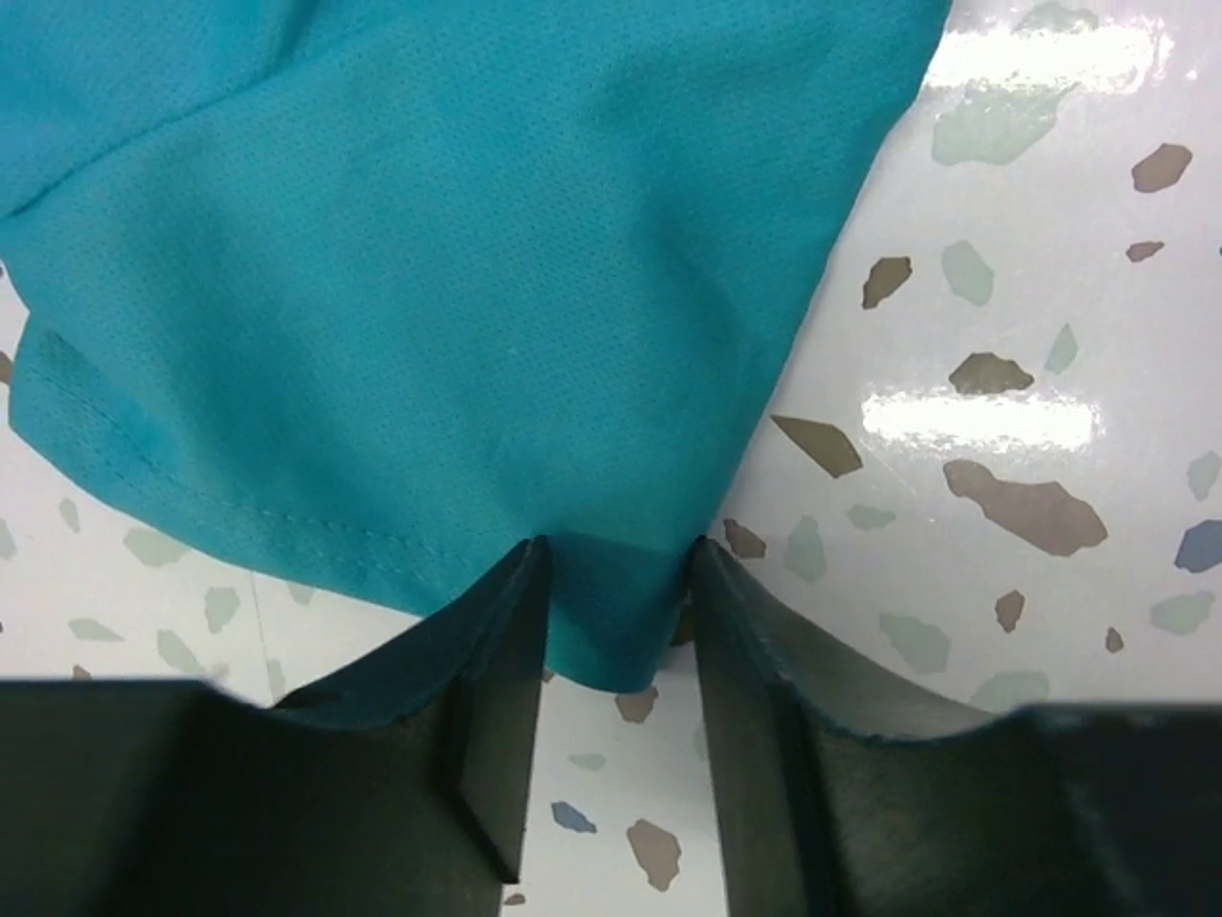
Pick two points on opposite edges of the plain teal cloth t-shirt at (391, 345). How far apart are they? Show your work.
Actual size ≈ 14.9 cm
Edges: (21, 345), (789, 345)
Size in pixels = 789 − 21 = 768 px
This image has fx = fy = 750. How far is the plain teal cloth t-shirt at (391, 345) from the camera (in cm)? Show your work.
Distance from the camera = focal length × actual size ÷ size in pixels = 750 × 14.9 ÷ 768 = 14.6 cm
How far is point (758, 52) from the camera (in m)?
0.112
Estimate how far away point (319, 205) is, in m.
0.131
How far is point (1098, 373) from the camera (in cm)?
12.8
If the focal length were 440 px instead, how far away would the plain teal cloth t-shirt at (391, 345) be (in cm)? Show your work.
Distance from the camera = focal length × actual size ÷ size in pixels = 440 × 14.9 ÷ 768 = 8.5 cm
